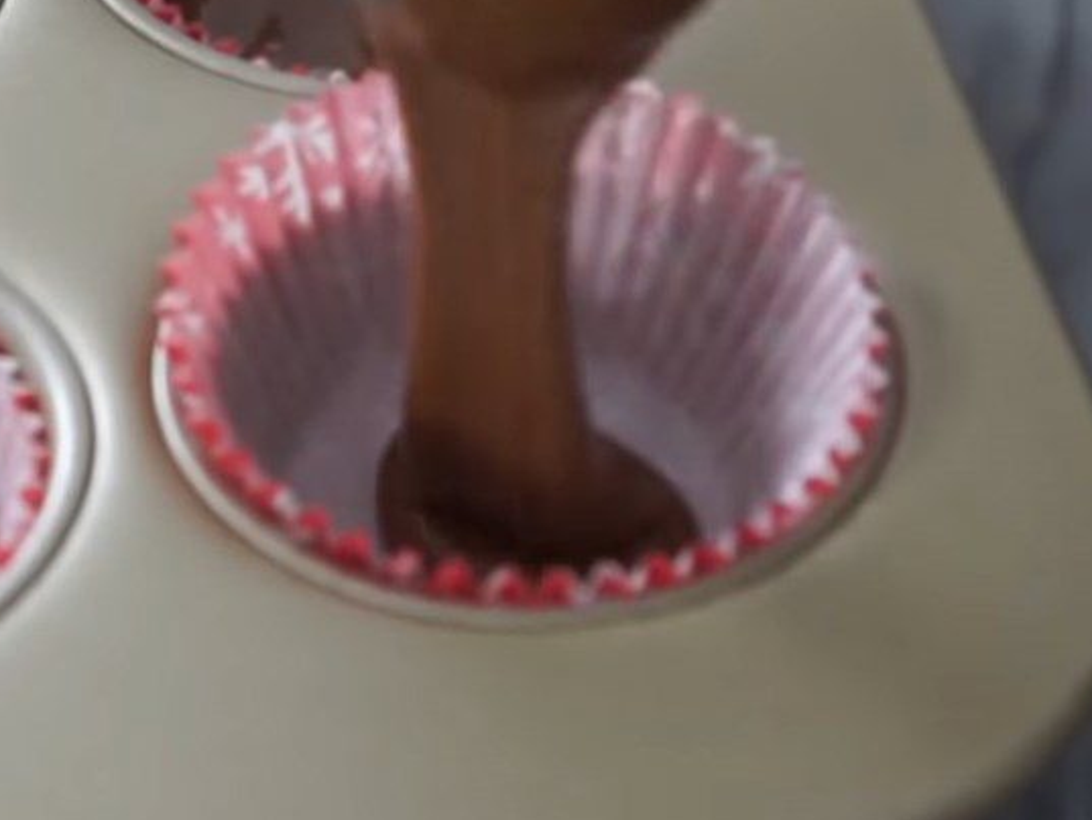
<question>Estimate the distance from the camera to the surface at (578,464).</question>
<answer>About 0.342m</answer>
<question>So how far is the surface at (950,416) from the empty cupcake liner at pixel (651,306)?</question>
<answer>About 0.040m</answer>
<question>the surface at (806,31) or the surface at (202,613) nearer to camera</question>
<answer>The surface at (202,613)</answer>
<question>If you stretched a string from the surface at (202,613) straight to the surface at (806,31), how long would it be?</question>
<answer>About 0.095m</answer>
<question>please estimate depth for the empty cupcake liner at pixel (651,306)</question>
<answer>About 0.371m</answer>
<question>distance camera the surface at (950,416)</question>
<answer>About 0.340m</answer>
